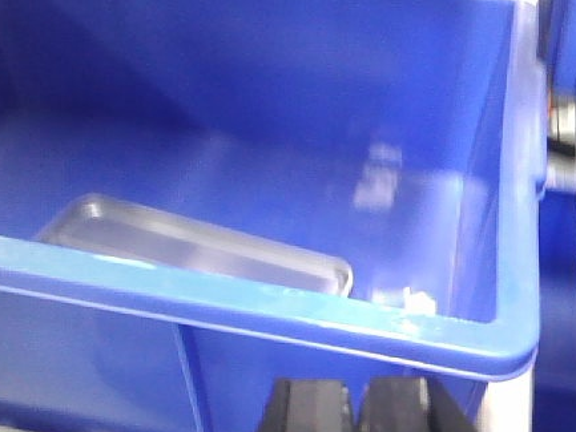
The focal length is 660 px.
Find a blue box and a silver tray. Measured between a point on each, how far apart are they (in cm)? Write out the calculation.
Blue box: at (331, 107), depth ≈ 57.8 cm
Silver tray: at (101, 225), depth ≈ 53.0 cm
Gap in the image plane ≈ 21.2 cm
Depth gap = 57.8 − 53.0 = 4.8 cm
Distance = √(gap in the image plane² + depth gap²) = √(21.2² + 4.8²) = 21.7 cm
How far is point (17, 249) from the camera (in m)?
0.270
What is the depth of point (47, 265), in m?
0.266
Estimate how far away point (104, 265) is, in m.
0.268
